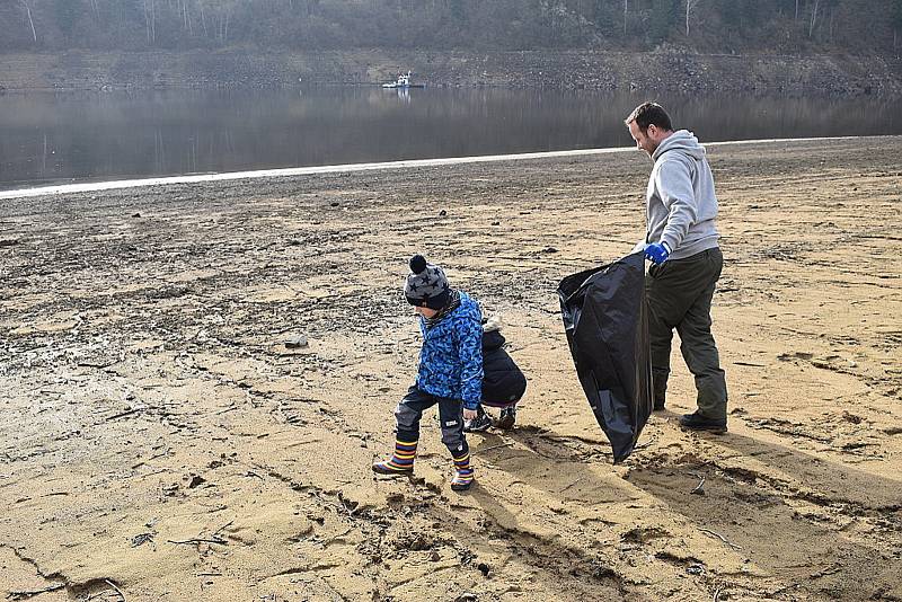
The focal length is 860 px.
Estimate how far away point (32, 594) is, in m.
3.428
